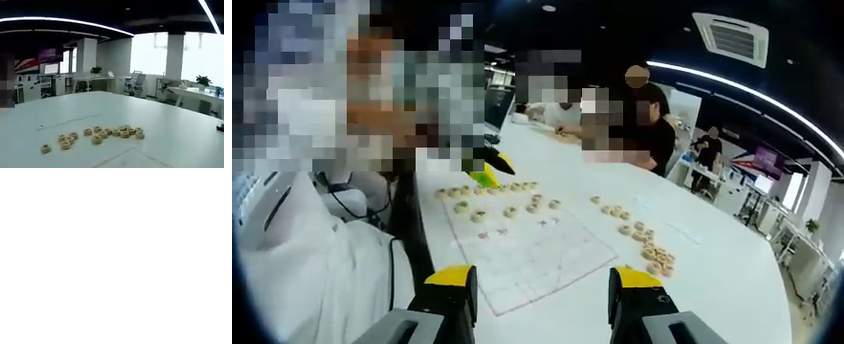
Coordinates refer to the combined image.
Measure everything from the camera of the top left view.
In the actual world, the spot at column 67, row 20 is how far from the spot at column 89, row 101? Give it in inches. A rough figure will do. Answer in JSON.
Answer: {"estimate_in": 156}
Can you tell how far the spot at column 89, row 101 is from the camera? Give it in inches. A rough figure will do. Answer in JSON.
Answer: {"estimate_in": 35}
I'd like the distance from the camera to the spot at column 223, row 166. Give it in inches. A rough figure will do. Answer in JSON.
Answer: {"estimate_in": 9}
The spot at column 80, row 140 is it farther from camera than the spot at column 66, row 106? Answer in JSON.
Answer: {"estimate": false}
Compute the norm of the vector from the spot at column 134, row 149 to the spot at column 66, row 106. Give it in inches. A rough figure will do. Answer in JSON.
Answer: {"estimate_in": 20}
